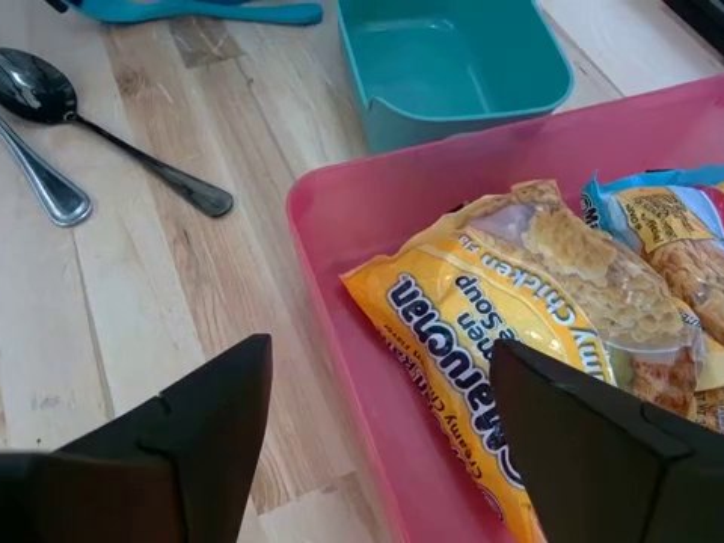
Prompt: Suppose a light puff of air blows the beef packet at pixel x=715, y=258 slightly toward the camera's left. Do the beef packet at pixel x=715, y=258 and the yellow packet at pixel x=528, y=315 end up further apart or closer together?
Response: closer together

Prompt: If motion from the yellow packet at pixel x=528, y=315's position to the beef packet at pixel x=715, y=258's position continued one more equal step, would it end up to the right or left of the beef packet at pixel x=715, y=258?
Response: right

